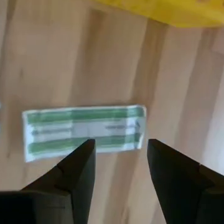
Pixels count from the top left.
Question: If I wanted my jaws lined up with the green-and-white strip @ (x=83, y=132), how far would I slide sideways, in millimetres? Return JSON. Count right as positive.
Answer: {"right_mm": -26}

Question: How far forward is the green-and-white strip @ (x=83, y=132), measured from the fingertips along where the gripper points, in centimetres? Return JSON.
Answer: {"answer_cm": 3.5}

